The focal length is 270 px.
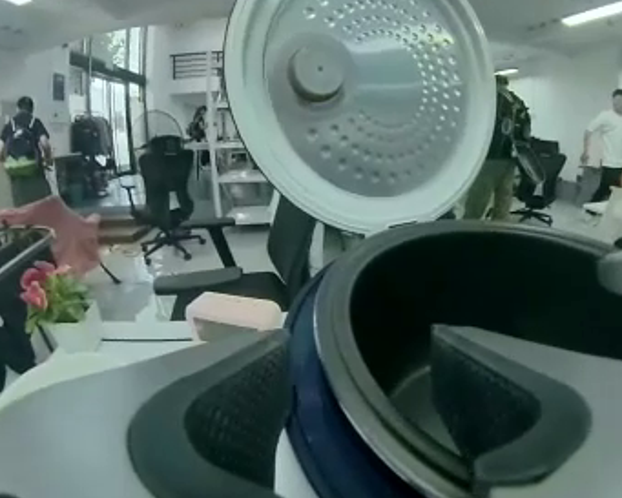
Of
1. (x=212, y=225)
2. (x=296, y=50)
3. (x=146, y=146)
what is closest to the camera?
(x=296, y=50)

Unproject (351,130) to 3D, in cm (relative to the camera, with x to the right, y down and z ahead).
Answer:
(3.0, -9.5, 20.5)

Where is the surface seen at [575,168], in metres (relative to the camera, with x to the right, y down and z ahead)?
(4.293, -1.168, 3.100)

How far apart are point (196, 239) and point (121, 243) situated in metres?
0.894

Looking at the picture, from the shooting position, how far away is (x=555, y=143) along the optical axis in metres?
2.128

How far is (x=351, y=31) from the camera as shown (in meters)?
0.177

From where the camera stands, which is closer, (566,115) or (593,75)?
(593,75)

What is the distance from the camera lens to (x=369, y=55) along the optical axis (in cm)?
18.8

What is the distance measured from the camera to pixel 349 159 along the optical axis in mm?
213

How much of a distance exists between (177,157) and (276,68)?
100.48 inches

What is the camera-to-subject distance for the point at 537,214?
9.008 feet

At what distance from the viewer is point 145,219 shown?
2.433m

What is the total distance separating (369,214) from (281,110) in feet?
0.351

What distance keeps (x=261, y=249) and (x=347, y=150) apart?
2.562m

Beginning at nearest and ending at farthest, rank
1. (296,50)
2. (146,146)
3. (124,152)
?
(296,50) < (146,146) < (124,152)

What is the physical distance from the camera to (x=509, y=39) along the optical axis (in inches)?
106.07

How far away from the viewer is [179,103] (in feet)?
12.282

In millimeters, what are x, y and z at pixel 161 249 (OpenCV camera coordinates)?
(-1551, 35, 2789)

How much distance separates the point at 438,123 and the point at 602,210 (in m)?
1.491

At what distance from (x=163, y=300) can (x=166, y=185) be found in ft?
3.298

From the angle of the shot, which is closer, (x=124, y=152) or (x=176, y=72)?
(x=176, y=72)

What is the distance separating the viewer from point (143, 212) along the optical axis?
94.46 inches

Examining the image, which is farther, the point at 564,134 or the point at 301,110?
the point at 564,134
